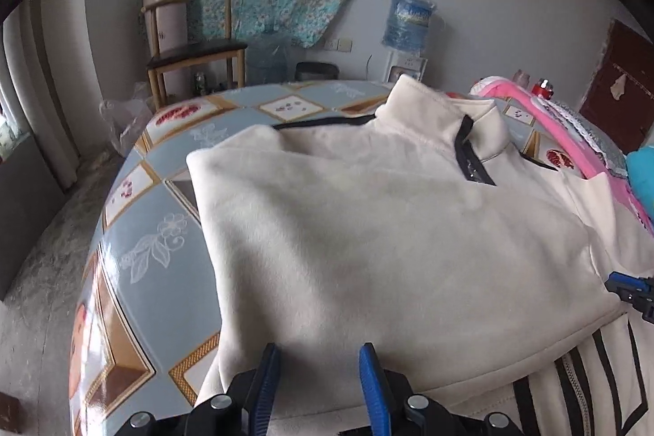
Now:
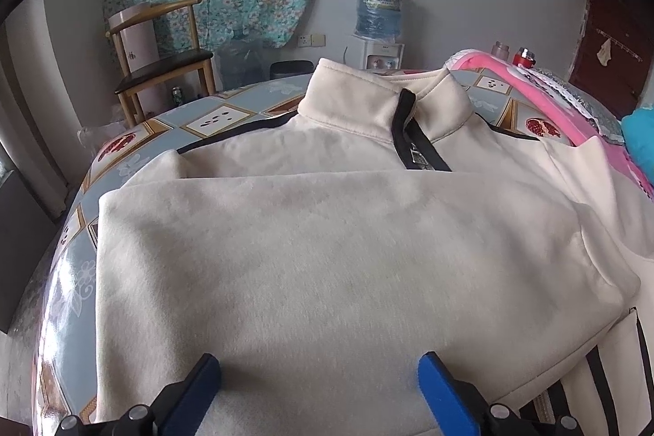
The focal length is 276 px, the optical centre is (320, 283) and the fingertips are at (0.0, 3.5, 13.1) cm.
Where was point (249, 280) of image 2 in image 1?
[370, 249]
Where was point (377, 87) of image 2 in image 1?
[447, 110]
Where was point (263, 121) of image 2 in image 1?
[344, 118]
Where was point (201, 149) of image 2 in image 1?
[294, 130]
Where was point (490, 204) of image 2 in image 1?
[528, 217]
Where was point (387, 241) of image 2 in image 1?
[462, 233]
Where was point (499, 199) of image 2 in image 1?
[534, 214]
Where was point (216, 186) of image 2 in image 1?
[326, 166]
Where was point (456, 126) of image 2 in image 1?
[498, 150]
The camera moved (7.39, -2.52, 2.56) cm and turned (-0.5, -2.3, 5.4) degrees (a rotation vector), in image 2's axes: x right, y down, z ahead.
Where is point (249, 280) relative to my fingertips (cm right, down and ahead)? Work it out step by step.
Same point in image 1: (370, 249)
Lens distortion: small
Corrected for the turn = (370, 249) rotated by (0.5, 2.3, -5.4) degrees = (378, 241)
Parallax in x = 378 − 249 = 129 px
Pixels from centre = 378 − 320 = 58 px
Depth = (focal length × move right − pixels from centre × move ahead) / parallax = (276 × 7.39 − 58 × 2.56) / 129 = (2039.64 − 148.48) / 129 = 1891.16 / 129 = 14.7 cm
Right of the camera = (x − centre x) × depth / focal length = (249 − 320) × 14.7 / 276 = -3.8 cm
Down from the camera = (y − centre y) × depth / focal length = (280 − 283) × 14.7 / 276 = -0.2 cm
Offset = (right, down, depth) − fingertips = (-3.8, -0.2, 14.7) − (0.0, 3.5, 13.1) = (-3.8, -3.7, 1.6) cm
Would closing now pinch that exact spot? no
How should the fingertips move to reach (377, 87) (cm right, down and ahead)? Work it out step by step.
Same point in image 1: (447, 110)
Lens distortion: too large to triangulate
Depth by eye ≈ 18.9 cm
Right of the camera ≈ 4.9 cm
Down from the camera ≈ -16.8 cm
Offset = (right, down, depth) − fingertips = (4.9, -16.8, 18.9) − (0.0, 3.5, 13.1) = (4.9, -20.3, 5.8) cm
Would closing now pinch that exact spot? no
